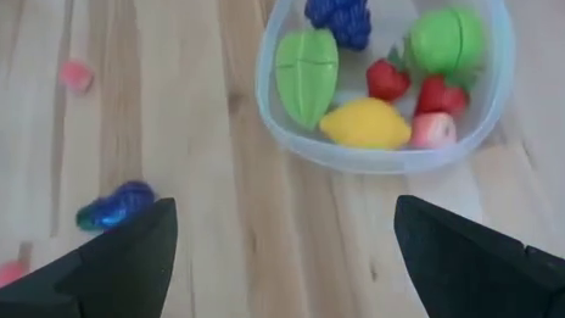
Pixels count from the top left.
From the lens, point (429, 22) is about 28.4 cm away.
The yellow lemon at (364, 123) is at a depth of 27.2 cm.
Of point (552, 200) and point (413, 204), the one farther from the camera is point (552, 200).
Along the camera's viewing axis, point (183, 3) is 39.9 cm out.
Point (52, 152) lies at a distance from the yellow lemon at (364, 123) of about 30.8 cm.
The depth of point (348, 65) is 33.3 cm.
